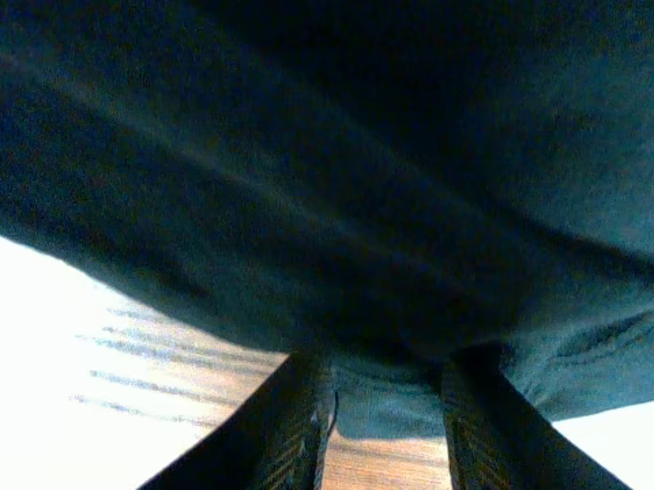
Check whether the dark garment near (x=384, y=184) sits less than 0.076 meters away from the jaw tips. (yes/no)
Yes
